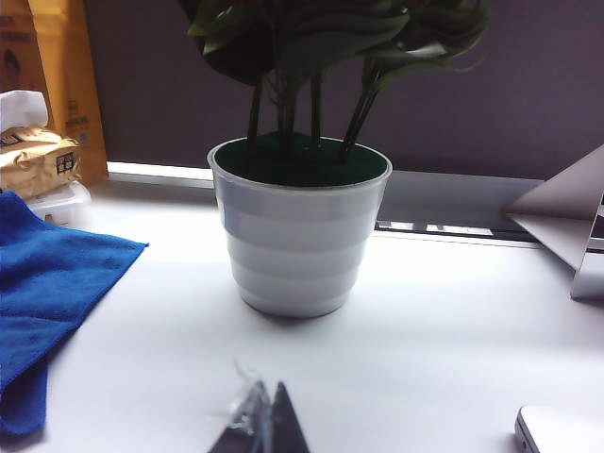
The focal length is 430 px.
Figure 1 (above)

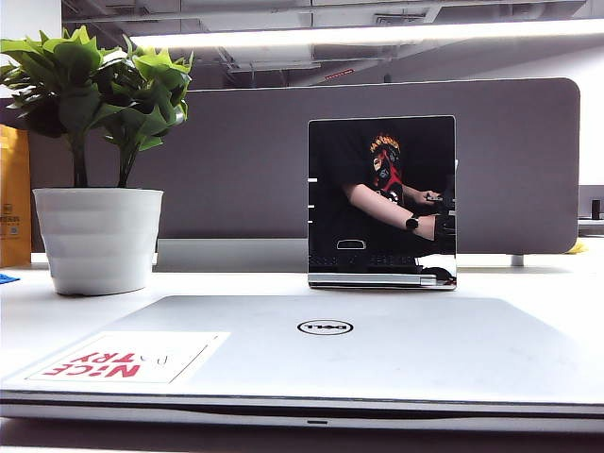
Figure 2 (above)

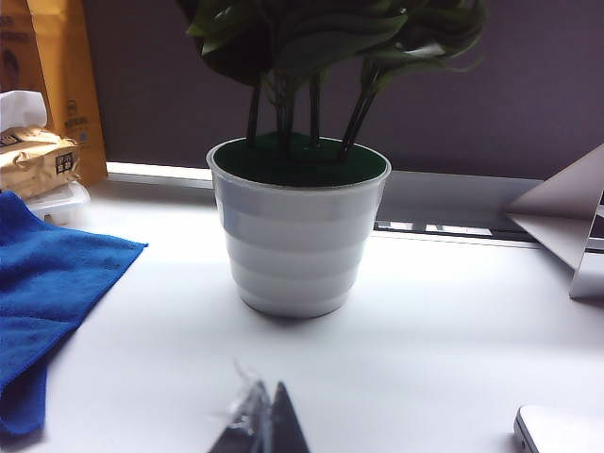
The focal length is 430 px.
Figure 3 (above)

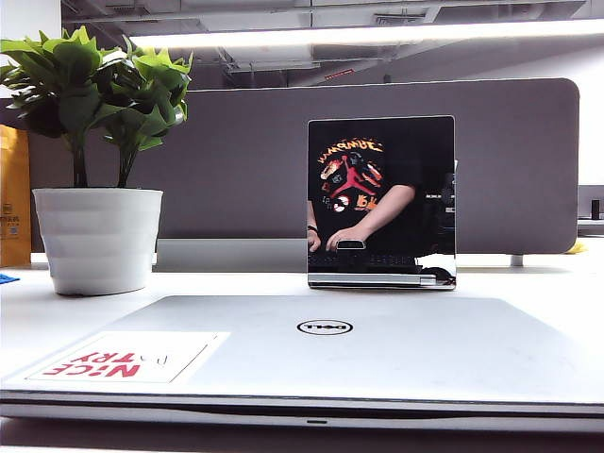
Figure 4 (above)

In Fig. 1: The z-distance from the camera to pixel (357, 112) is 35 centimetres.
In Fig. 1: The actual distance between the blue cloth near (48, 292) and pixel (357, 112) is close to 32 centimetres.
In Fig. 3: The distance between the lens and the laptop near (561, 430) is 27 centimetres.
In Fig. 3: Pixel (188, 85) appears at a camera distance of 63 centimetres.
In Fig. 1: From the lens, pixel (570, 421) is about 27 centimetres away.
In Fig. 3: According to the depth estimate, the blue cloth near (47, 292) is 39 centimetres from the camera.
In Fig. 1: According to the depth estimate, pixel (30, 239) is 45 centimetres from the camera.
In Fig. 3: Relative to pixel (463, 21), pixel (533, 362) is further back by 7 centimetres.
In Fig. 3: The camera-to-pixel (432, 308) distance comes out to 41 centimetres.
